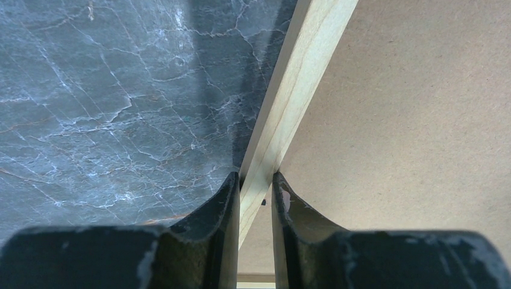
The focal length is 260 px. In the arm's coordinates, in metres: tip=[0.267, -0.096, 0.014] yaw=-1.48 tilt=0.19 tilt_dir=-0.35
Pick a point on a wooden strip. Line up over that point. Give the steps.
Wooden strip: at (322, 16)
Where the gripper would land: (255, 171)
Error right in the image ≈ 0.023 m
Error up in the image ≈ 0.086 m
Image right, in the arm's axes = (cos(yaw), sin(yaw)) = (cos(-1.48), sin(-1.48)) = (0.091, -0.996)
Image up, in the arm's axes = (-sin(yaw), cos(yaw)) = (0.996, 0.091)
Move = error right × image right + error up × image up = 0.023 × (0.091, -0.996) + 0.086 × (0.996, 0.091) = (0.088, -0.015) m
New position = tip + move = (0.267, -0.096) + (0.088, -0.015) = (0.355, -0.111) m
Distance to move = √(0.088² + (-0.015)²) = 0.089 m
Already lined up (within 0.02 m)? 0.089 ≥ 0.02, so no
